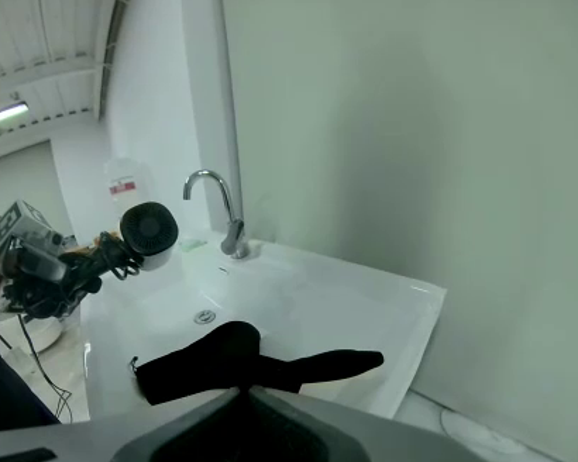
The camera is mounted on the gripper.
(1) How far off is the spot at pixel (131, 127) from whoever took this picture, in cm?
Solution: around 140.0 cm
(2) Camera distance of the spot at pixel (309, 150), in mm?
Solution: around 633 mm
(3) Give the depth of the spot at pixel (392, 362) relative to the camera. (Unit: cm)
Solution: around 23.7 cm
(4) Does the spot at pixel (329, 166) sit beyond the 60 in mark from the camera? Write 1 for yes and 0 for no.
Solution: 0
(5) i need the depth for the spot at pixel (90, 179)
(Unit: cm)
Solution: around 291.2 cm
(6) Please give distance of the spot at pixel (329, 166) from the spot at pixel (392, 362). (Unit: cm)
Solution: around 50.2 cm
